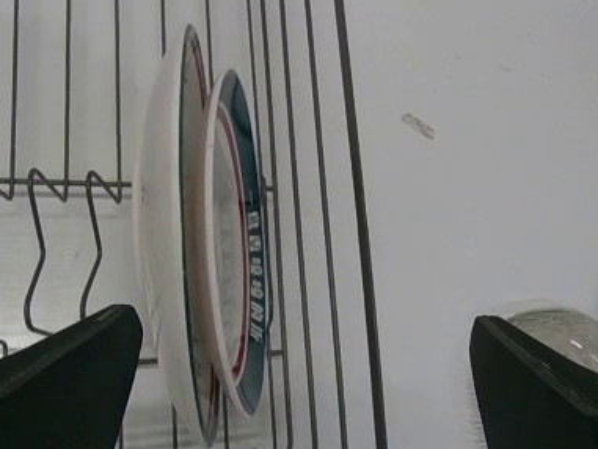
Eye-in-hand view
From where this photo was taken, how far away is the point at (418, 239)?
It's roughly 47.2 centimeters from the lens.

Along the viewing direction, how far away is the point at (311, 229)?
The camera is 44.6 centimeters from the point at (311, 229).

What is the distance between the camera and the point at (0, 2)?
I'd estimate 41.4 centimeters.

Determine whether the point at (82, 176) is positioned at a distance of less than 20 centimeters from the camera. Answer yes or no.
No.

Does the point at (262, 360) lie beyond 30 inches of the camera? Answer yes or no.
No.

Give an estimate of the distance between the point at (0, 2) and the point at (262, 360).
28.8 centimeters

